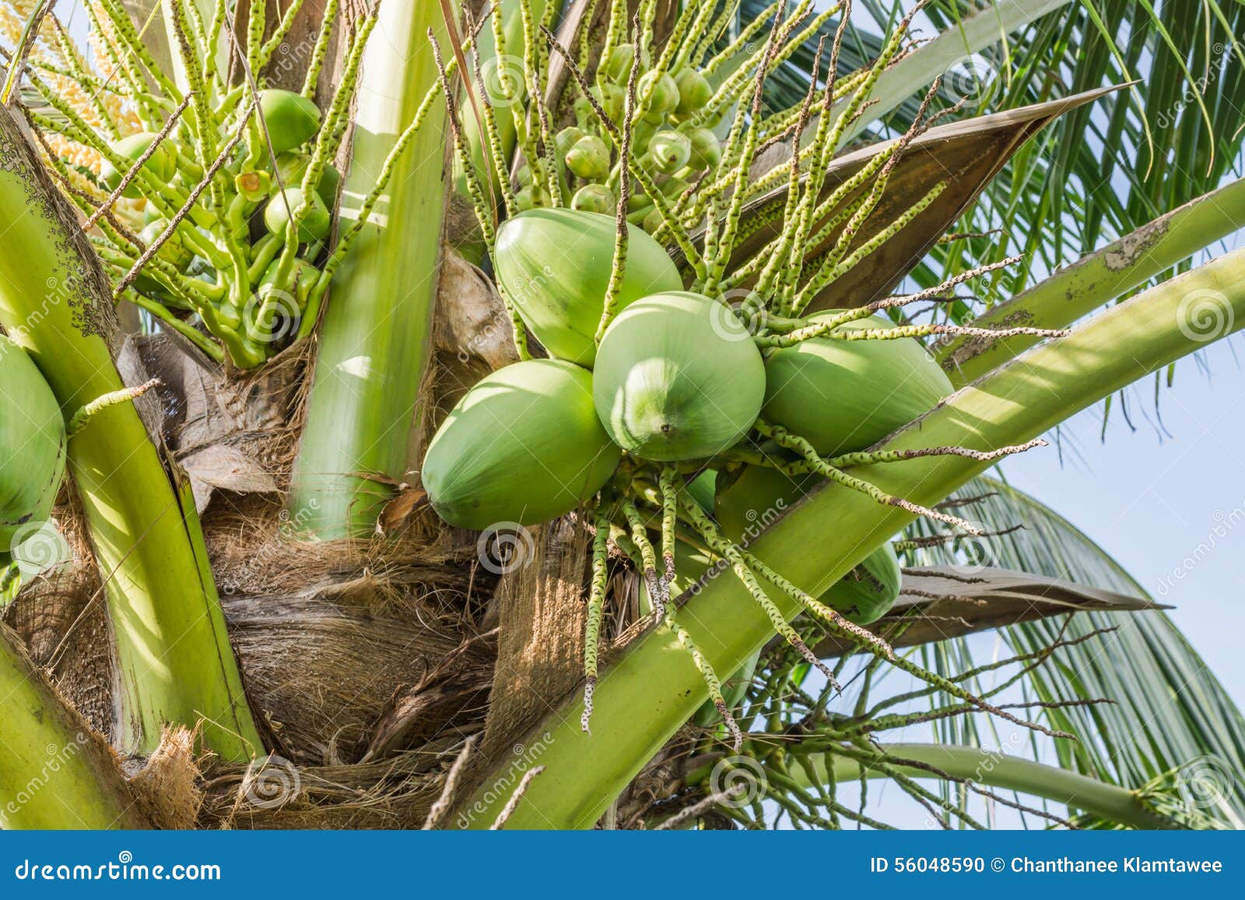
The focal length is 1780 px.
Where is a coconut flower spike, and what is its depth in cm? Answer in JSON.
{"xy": [670, 620], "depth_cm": 188.5}
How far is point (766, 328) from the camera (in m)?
2.05
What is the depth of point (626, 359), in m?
1.94
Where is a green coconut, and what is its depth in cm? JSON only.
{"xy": [520, 447], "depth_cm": 197.7}
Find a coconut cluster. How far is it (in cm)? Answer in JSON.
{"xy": [659, 395], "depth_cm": 190.9}
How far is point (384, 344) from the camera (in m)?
2.30
